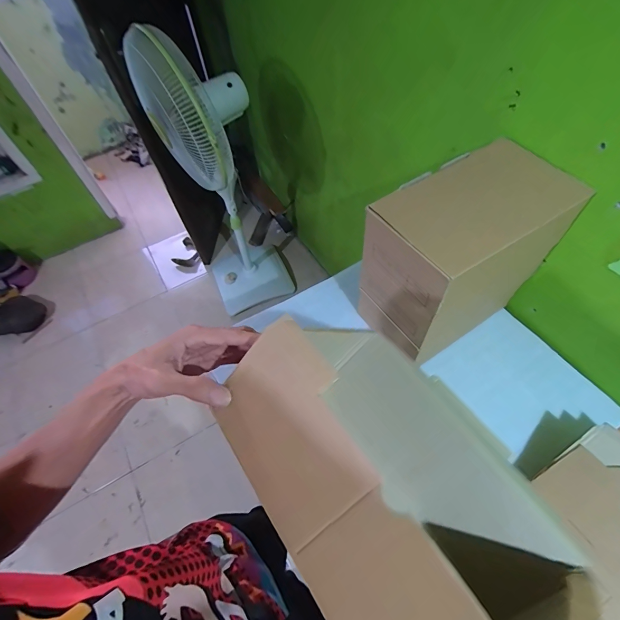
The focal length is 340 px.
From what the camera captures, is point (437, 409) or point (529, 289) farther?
point (529, 289)

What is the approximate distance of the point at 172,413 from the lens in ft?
5.317

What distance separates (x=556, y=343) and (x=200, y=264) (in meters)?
1.866

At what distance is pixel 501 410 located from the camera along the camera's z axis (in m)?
0.717

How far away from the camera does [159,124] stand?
42.12 inches

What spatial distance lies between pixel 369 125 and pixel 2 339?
87.35 inches

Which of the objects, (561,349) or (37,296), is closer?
(561,349)

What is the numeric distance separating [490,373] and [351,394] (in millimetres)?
404

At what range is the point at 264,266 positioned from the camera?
1.958m

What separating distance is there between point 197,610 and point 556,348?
32.78 inches

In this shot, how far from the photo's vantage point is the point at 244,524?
793mm

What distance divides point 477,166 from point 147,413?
1.594 metres

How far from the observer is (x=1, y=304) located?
2.068 meters

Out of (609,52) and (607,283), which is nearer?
(609,52)

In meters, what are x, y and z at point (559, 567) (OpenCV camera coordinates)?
(0.237, 0.245, 0.326)

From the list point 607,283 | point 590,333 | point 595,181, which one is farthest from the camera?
point 590,333

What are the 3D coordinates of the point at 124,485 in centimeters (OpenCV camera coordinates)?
(-76.4, 72.5, 141.7)

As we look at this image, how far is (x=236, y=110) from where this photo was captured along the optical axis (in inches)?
43.25

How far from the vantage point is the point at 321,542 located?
0.826 ft

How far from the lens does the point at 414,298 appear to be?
0.591 metres

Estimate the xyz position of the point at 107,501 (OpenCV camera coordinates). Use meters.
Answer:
(-0.813, 0.771, 1.383)

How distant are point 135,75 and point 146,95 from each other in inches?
2.65

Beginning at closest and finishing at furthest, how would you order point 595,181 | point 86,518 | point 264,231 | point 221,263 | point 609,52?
1. point 609,52
2. point 595,181
3. point 86,518
4. point 221,263
5. point 264,231
